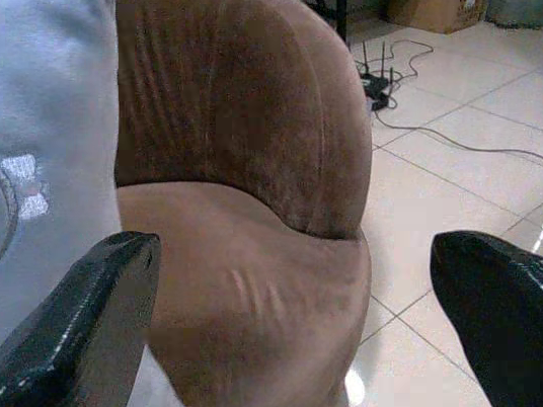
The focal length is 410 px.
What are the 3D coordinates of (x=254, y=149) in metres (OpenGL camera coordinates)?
(-0.029, 0.088, -0.676)

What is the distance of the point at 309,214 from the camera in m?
0.63

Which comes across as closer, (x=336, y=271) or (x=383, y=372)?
(x=336, y=271)

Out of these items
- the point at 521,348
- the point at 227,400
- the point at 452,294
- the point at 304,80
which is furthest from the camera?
the point at 304,80

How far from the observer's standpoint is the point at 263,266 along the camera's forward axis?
1.963 ft

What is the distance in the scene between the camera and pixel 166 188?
778mm

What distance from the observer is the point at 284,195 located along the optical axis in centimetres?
65.0

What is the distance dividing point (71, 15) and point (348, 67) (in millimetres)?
476

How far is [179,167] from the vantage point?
796mm

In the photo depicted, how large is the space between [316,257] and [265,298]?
4.62 inches

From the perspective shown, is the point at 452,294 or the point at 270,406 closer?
the point at 452,294

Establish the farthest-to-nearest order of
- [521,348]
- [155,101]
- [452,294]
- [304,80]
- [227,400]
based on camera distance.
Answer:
[155,101]
[304,80]
[227,400]
[452,294]
[521,348]

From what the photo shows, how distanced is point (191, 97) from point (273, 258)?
324 millimetres

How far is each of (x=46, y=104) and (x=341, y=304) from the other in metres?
0.48

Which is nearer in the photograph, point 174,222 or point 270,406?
point 270,406

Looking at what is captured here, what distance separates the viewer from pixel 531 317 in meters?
0.07

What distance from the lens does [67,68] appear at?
0.17 metres

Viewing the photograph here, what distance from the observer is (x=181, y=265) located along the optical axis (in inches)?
23.15

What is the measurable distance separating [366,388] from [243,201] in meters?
0.45

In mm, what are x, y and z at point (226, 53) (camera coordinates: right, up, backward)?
(-76, 249, -682)

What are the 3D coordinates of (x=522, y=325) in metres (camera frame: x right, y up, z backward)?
(0.044, -0.021, -0.072)

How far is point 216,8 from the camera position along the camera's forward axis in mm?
690

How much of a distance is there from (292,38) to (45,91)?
50.1 centimetres
